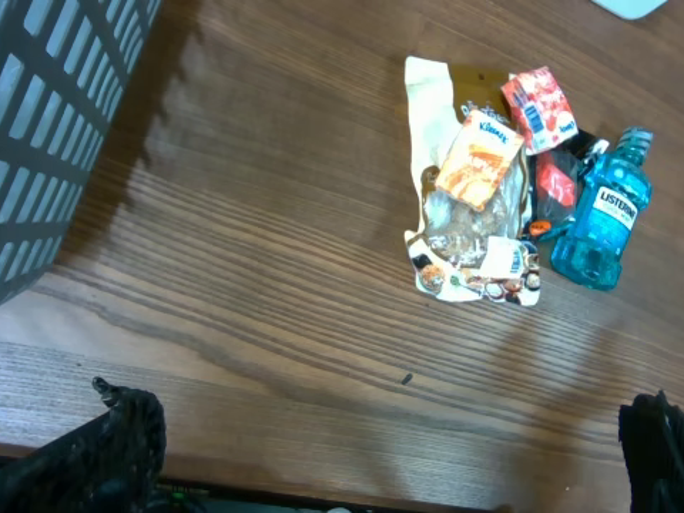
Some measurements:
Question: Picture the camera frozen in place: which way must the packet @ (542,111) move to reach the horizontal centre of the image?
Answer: Left.

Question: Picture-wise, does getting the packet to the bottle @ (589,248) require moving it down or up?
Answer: Down.

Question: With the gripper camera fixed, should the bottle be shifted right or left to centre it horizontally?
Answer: Left.

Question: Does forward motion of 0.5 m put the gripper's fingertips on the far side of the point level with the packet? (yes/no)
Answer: Yes.

